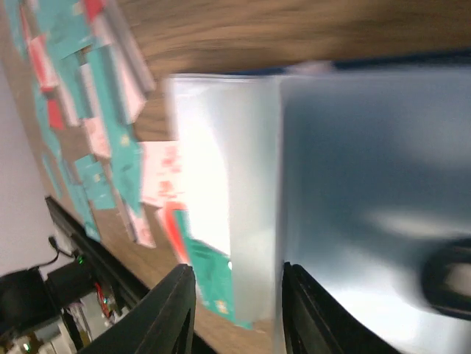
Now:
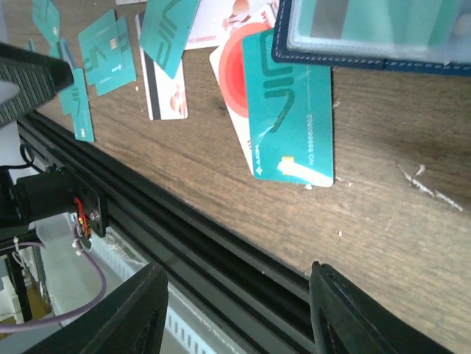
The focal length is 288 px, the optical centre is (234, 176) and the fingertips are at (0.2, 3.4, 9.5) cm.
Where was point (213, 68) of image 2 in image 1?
[161, 222]
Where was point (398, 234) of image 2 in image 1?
out of view
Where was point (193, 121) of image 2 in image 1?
[160, 252]
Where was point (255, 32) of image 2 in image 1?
[179, 209]
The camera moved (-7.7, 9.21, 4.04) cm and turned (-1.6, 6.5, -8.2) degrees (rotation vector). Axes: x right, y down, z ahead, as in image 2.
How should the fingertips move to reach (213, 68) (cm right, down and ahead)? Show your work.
In image 1: (161, 222)
Lens distortion: small
Without the rotation = (161, 222) rotated by (1.6, -6.5, 8.2) degrees = (120, 202)
Parallax in y = 202 - 68 = 134 px
Pixels from centre = 202 - 176 = 26 px
Depth = (focal length × move down - pixels from centre × move ahead) / parallax = (288 × 9.21 - 26 × 4.04) / 134 = (2652.48 - 105.04) / 134 = 2547.44 / 134 = 19.0 cm
Right of the camera = (x - centre x) × depth / focal length = (213 - 234) × 19.0 / 288 = -1.4 cm
Down from the camera = (y - centre y) × depth / focal length = (68 - 176) × 19.0 / 288 = -7.1 cm
Offset = (right, down, depth) - fingertips = (-1.4, -7.1, 19.0) - (0.2, 3.4, 9.5) = (-1.6, -10.5, 9.5) cm
If I closed now, would that point be between the fingertips? no
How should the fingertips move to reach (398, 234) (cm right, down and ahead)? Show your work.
In image 1: out of view, so can't triangulate
Estimated depth ≈ 13.6 cm
Right of the camera ≈ 7.9 cm
Down from the camera ≈ 2.8 cm
Offset = (right, down, depth) - fingertips = (7.9, 2.8, 13.6) - (0.2, 3.4, 9.5) = (7.7, -0.6, 4.1) cm
If I closed now, would that point be between the fingertips? no
